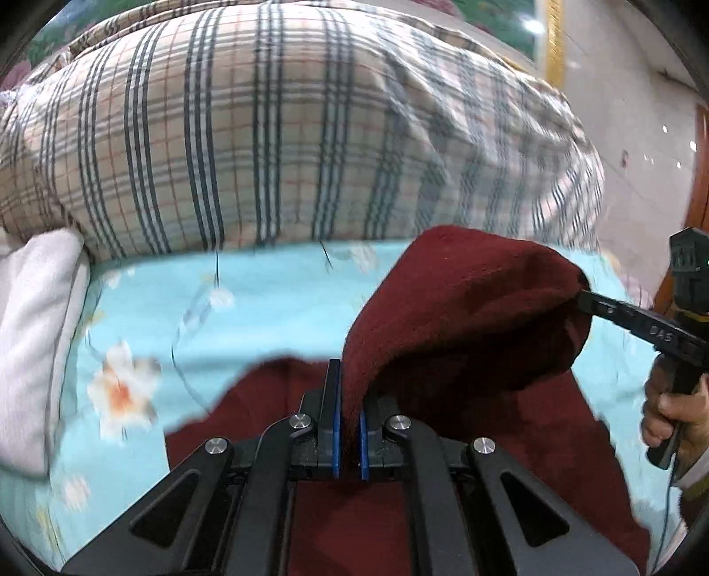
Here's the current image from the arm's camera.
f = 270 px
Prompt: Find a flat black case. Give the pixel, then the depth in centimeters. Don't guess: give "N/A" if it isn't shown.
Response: N/A

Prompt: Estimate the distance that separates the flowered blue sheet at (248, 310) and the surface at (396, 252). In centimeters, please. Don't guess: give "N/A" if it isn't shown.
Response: approx. 21.3 centimeters

